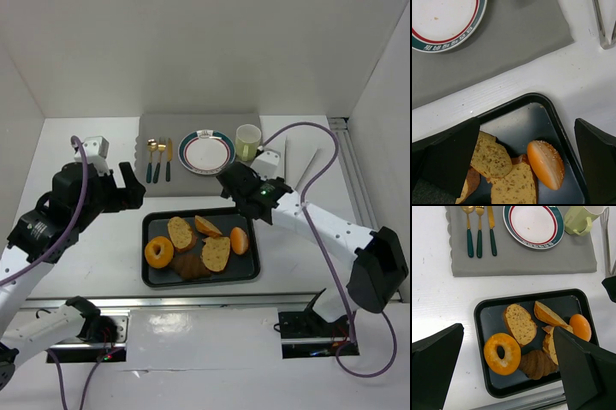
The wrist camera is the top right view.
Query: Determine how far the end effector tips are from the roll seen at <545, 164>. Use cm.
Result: 12.9 cm.
